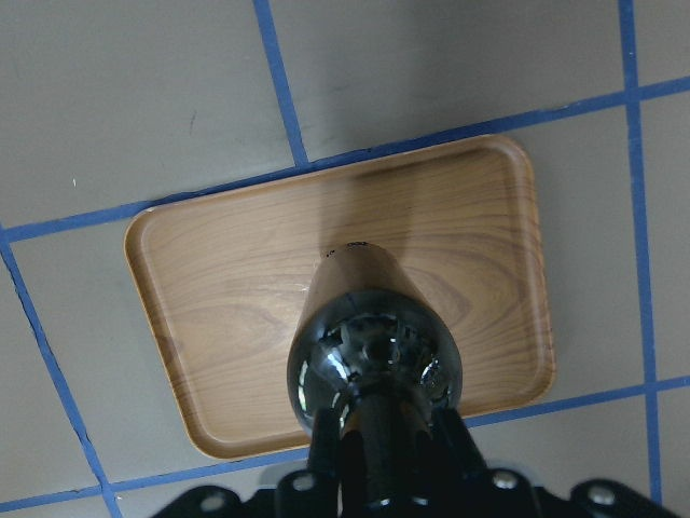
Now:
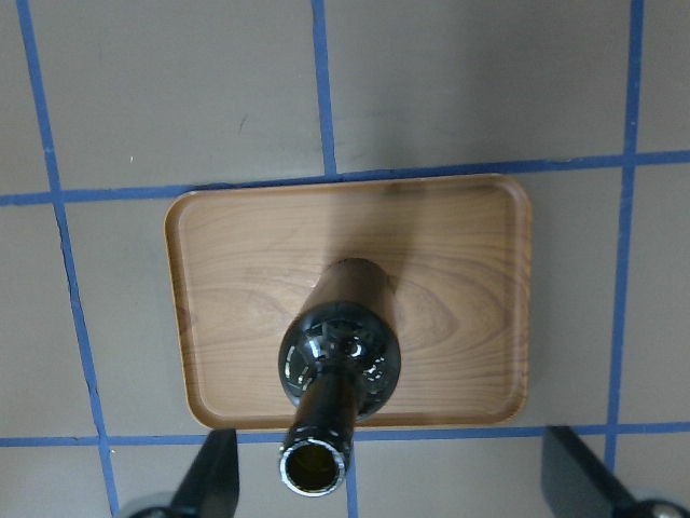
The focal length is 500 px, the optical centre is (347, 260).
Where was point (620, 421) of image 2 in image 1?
[659, 377]
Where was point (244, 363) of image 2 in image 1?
[242, 384]
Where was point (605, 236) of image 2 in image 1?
[616, 184]
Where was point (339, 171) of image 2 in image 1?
[310, 158]
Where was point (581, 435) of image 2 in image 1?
[619, 399]
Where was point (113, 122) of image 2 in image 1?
[46, 143]
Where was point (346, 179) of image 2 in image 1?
[320, 167]
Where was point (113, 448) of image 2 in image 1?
[119, 494]
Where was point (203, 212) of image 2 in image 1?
[166, 228]
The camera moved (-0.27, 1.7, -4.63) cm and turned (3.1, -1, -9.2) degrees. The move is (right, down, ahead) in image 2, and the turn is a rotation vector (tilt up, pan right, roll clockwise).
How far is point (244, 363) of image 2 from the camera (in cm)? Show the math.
In image 1: (242, 384)
Lens distortion: small
Without the rotation = (242, 384) rotated by (-3.1, 1, 9.2) degrees = (229, 394)
Disparity in y = 394 - 363 = 31 px
Pixels from centre = 394 - 260 = 134 px
Depth = (focal length · move down - pixels from centre · move ahead) / disparity = (500 · 1.7 - 134 · (-4.63)) / 31 = (850 - (-620.42)) / 31 = 1470.42 / 31 = 47.4 cm
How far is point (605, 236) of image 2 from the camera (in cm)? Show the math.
In image 1: (616, 184)
Lens distortion: small
Without the rotation = (616, 184) rotated by (-3.1, 1, 9.2) degrees = (633, 256)
Disparity in x = 633 - 605 = 28 px
Pixels from centre = 633 - 347 = 286 px
Depth = (focal length · move right - pixels from centre · move ahead) / disparity = (500 · (-0.27) - 286 · (-4.63)) / 28 = (-135 - (-1324.18)) / 28 = 1189.18 / 28 = 42.5 cm
